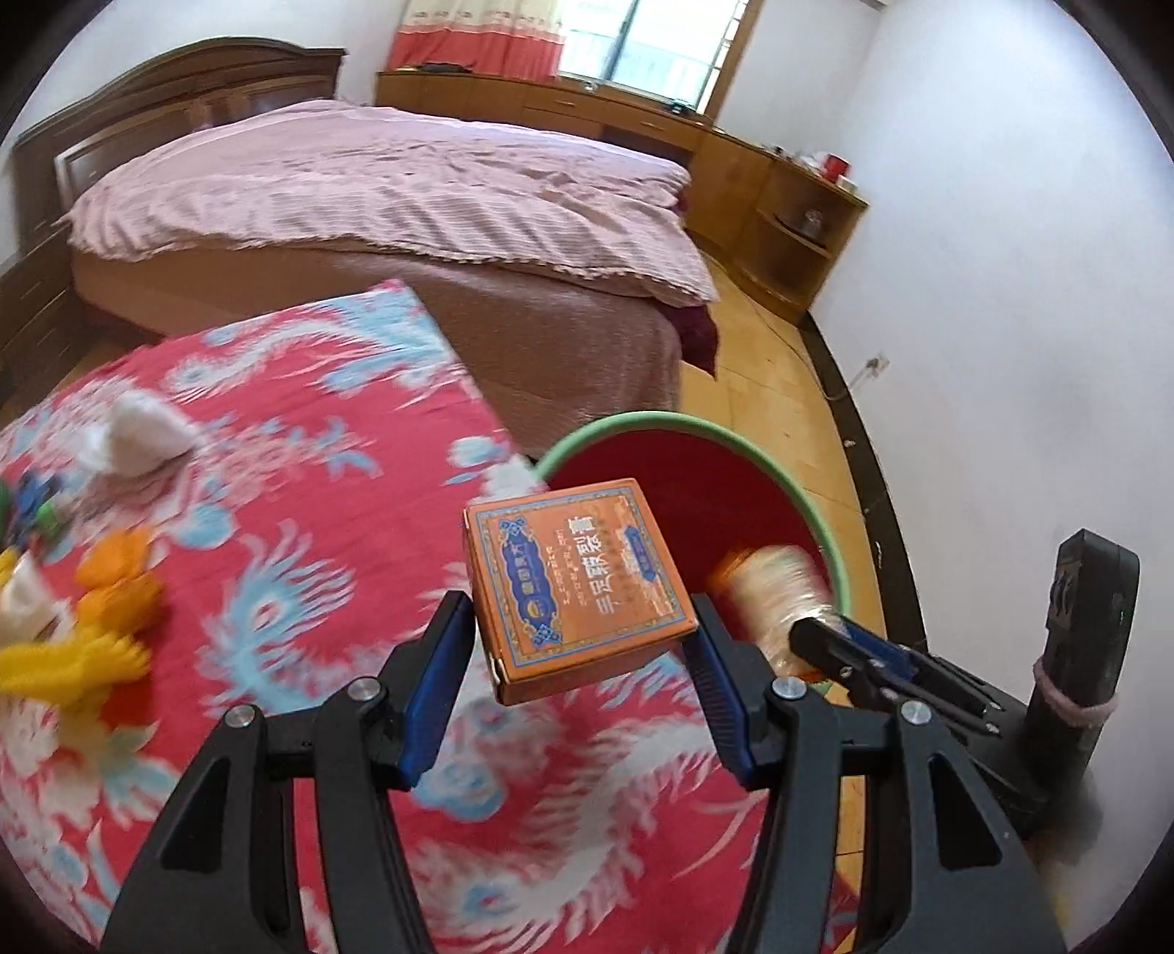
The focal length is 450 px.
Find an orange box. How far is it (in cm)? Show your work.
Position in the image: (574, 579)
Opposite edges: (475, 610), (670, 555)
Size in pixels = √((670 - 475)² + (610 - 555)²) = 203 px
Physical size ≈ 5.0 cm
Depth = focal length × physical size / size in pixels = 450 × 5.0 / 203 = 11.1 cm
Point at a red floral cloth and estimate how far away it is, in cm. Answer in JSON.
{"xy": [294, 529], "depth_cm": 18.9}
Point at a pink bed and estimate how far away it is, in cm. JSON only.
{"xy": [382, 191], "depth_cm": 64.2}
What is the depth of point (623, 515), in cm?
11.8
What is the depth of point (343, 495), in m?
0.210
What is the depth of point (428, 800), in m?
0.133
